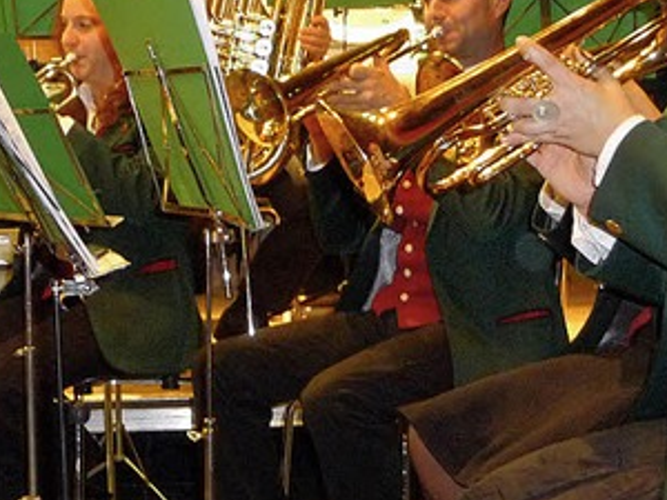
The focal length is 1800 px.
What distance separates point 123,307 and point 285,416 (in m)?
0.58

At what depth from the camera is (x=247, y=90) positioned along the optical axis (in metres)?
3.68

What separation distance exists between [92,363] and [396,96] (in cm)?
124

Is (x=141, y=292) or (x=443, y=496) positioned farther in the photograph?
(x=141, y=292)

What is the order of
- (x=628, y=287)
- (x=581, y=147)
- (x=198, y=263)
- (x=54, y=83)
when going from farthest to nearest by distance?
(x=198, y=263) > (x=54, y=83) > (x=628, y=287) > (x=581, y=147)

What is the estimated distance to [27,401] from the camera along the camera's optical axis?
4.09m

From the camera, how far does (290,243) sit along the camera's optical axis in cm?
512

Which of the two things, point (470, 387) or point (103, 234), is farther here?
point (103, 234)

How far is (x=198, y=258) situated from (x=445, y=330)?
128 centimetres

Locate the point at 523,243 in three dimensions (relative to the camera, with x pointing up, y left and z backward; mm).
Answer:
(14, -403, -3808)

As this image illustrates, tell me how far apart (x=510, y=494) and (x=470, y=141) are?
2.99 ft

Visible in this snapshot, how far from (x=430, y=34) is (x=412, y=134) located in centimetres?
88

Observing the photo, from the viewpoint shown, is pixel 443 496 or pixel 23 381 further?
pixel 23 381

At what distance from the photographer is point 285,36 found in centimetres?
404

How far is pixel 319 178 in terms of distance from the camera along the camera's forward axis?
428 cm

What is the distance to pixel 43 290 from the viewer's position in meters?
4.65

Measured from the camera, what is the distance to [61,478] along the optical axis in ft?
10.7

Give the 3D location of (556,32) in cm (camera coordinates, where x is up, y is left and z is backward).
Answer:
(35, -36, -287)

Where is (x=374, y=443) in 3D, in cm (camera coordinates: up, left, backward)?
(-42, -9, -394)

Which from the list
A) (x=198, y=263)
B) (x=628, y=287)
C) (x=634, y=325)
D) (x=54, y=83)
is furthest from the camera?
(x=198, y=263)

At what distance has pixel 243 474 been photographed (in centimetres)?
417

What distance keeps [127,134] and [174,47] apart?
4.72 feet

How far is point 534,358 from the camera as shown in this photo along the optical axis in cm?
377
